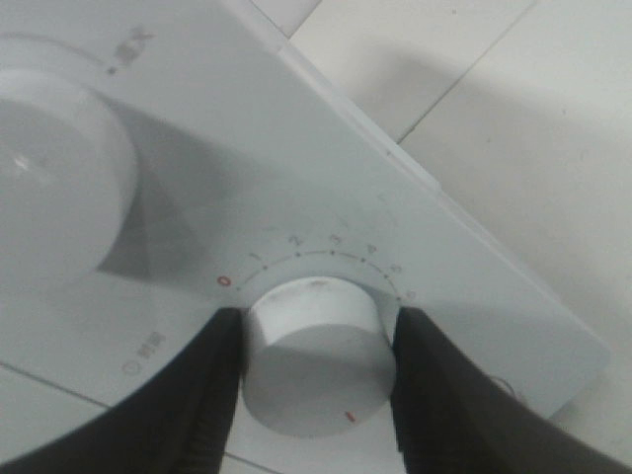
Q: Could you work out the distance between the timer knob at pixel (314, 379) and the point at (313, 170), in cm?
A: 4.6
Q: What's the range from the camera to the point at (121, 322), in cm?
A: 11.6
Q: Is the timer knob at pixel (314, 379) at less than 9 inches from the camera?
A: Yep.
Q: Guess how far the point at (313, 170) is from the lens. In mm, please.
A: 106
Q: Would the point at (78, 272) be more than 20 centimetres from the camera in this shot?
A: Nope.
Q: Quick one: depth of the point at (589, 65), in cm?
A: 27.5
